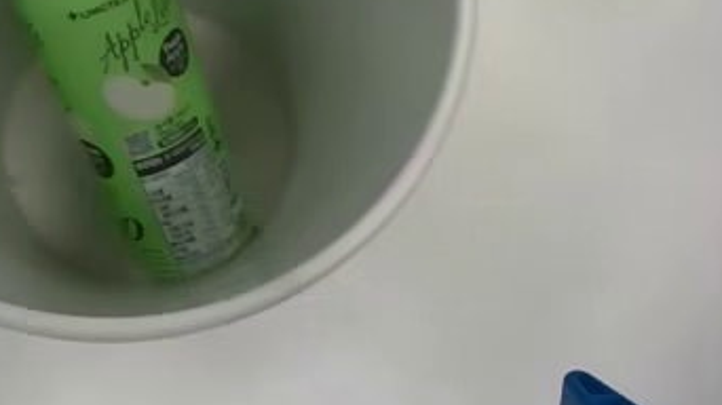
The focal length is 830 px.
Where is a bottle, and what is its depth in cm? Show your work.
Position in the image: (106, 20)
Opposite edges: (51, 81), (184, 18)
Apparent span = sqrt((184 - 51)**2 + (81 - 18)**2) = 147 px
Actual span ~ 6.0 cm
Distance from the camera = focal length * actual span / apparent span = 830 * 6.0 / 147 = 33.9 cm
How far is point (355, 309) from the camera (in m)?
0.45
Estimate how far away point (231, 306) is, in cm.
22.0
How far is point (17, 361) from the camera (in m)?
0.43
